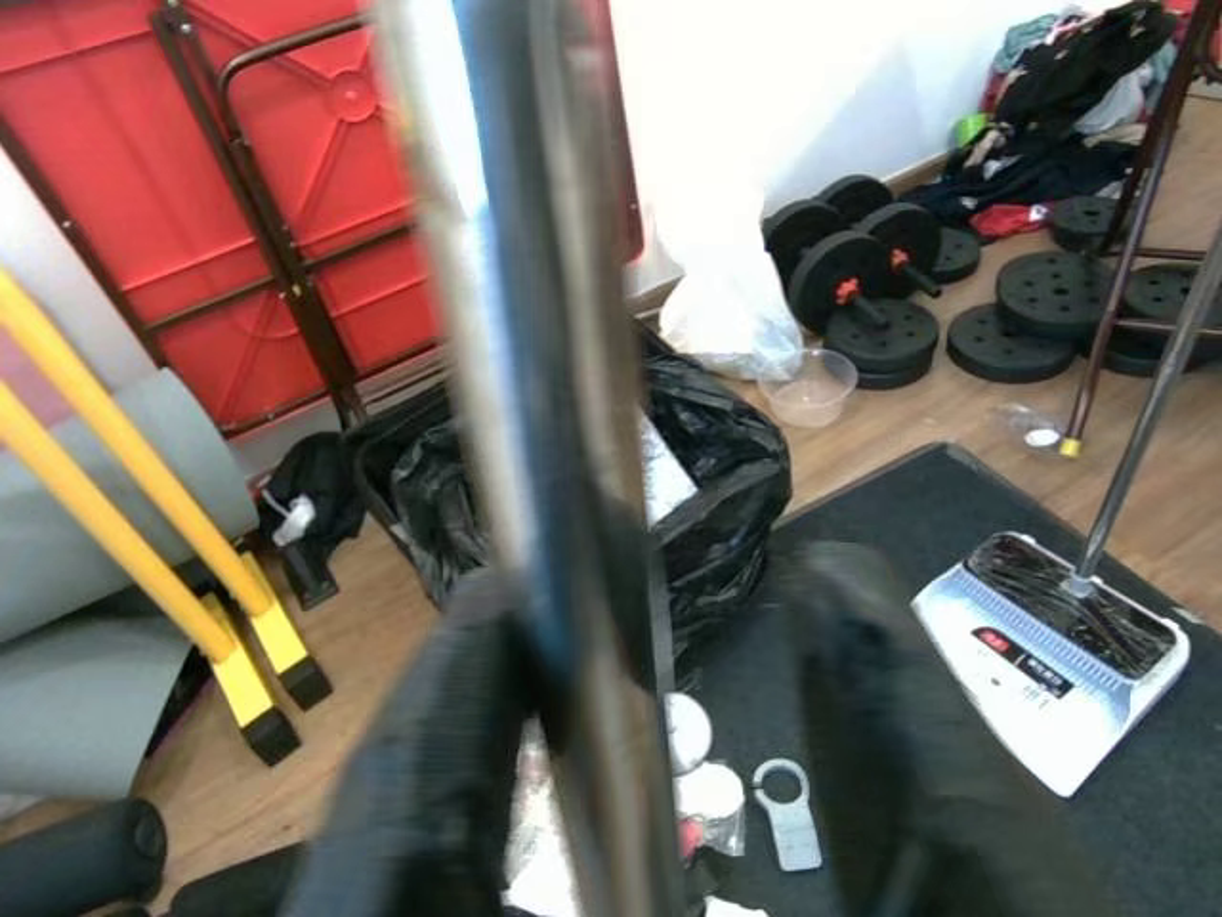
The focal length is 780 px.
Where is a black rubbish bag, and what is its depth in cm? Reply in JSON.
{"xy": [728, 447], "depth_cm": 101.0}
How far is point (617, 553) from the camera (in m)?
0.084
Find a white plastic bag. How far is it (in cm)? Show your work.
Pixel: (728, 316)
Edge pixels: (727, 195), (733, 375)
Size in the image = sqrt((733 - 727)^2 + (375 - 195)^2) = 180 px
Real size: about 31.3 cm
Distance = focal length * real size / size in the image = 780 * 31.3 / 180 = 135.6 cm
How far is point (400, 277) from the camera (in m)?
1.206
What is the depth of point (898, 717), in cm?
7.0
